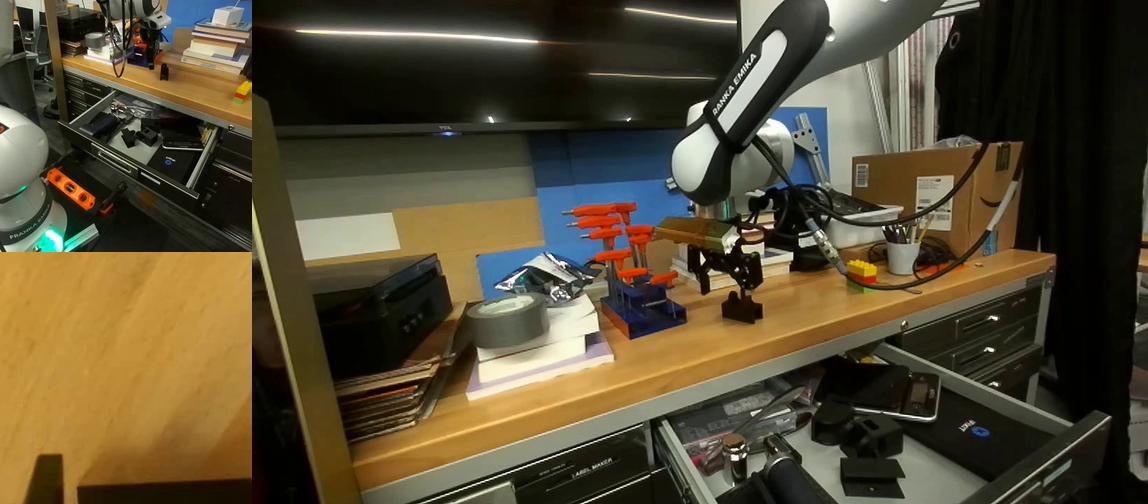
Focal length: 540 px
depth to pixel (150, 443) (centimetres): 21.9
sensor-to-pixel (181, 502) distance (centimetres): 21.4
pixel (105, 312)-to-pixel (72, 501) depth gap (centimetres): 3.0
